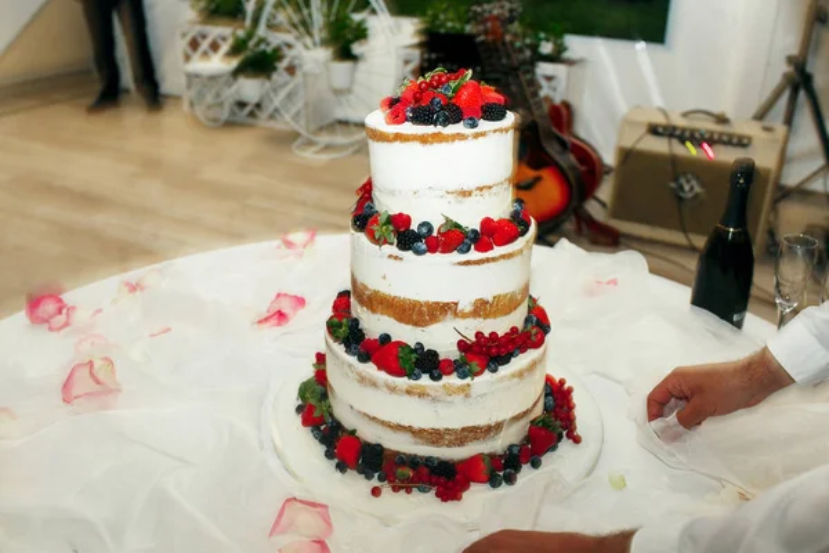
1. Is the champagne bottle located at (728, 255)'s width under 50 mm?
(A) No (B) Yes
A
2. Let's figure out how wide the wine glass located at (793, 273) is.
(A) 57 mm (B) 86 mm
A
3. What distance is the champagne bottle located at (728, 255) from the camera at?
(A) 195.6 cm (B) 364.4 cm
A
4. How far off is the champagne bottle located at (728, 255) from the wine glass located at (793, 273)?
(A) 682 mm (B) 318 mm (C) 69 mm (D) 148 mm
D
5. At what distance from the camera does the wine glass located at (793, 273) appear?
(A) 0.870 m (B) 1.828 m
B
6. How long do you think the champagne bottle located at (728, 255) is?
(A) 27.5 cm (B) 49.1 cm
A
